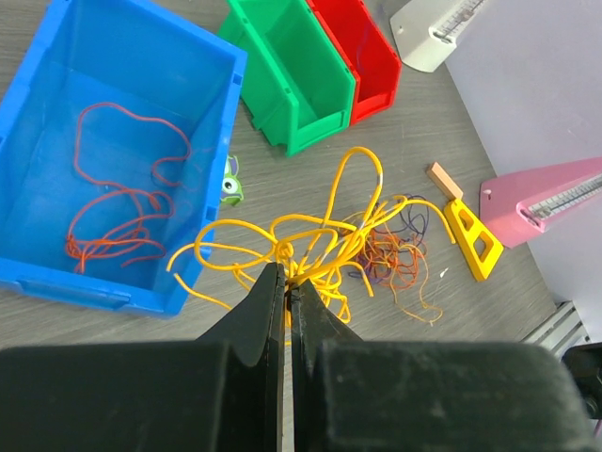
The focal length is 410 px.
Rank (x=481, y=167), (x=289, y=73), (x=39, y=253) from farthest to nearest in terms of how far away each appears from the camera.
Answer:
(x=481, y=167)
(x=289, y=73)
(x=39, y=253)

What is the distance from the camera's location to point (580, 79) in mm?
716

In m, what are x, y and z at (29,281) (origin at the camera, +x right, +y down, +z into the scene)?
(-0.186, 0.038, 0.273)

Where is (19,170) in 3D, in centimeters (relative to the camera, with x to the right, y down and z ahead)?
(-21.8, -4.3, 31.0)

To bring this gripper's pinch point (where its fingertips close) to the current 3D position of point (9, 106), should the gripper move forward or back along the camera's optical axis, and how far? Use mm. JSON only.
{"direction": "forward", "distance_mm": 100}

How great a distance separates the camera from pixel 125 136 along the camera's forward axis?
1.316 ft

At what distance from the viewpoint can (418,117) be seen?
715mm

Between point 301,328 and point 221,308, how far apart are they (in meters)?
0.33

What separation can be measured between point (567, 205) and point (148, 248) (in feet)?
2.08

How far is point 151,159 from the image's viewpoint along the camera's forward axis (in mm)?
409

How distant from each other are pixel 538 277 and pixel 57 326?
30.83 inches

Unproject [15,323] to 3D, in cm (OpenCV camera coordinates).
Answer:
(-21.8, 7.4, 30.5)

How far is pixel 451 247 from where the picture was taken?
2.116 ft

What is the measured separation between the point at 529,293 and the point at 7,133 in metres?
0.78

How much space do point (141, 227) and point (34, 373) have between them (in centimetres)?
36.9

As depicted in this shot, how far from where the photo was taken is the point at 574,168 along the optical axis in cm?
62.8

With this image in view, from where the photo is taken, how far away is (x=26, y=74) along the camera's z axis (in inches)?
10.27

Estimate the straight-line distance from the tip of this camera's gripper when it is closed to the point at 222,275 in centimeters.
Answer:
27.6

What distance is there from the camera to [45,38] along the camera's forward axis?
0.28m

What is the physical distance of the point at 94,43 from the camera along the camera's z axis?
0.36m

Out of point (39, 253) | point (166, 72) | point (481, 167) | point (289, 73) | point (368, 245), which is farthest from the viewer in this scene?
point (481, 167)

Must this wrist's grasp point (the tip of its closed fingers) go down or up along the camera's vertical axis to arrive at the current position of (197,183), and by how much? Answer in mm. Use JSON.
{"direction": "up", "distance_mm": 55}

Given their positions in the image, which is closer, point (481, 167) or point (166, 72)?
point (166, 72)

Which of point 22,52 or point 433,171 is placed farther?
point 433,171

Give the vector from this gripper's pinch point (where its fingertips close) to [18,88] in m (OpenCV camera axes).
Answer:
(-0.176, -0.107, 0.107)

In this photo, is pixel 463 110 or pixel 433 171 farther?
pixel 463 110

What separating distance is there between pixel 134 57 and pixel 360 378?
1.361ft
